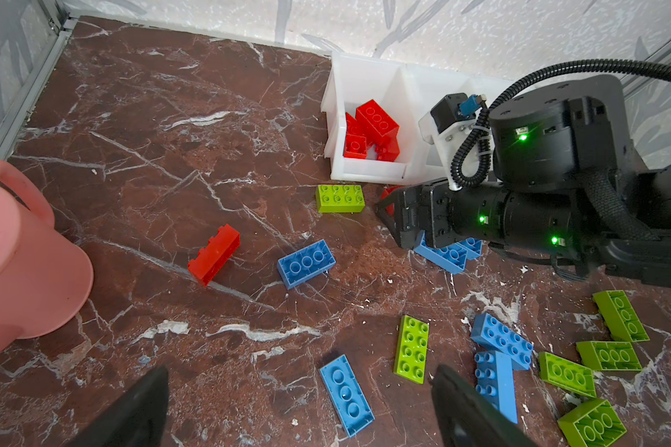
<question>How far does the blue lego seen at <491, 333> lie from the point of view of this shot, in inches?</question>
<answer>Roughly 13.5 in</answer>
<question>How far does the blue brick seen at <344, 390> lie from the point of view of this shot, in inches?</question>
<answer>Roughly 11.7 in</answer>
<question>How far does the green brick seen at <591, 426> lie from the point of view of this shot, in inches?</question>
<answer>Roughly 12.4 in</answer>
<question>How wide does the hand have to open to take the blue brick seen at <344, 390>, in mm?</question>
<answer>Roughly 32 mm</answer>
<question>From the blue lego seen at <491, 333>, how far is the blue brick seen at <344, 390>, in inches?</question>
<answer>Roughly 7.7 in</answer>
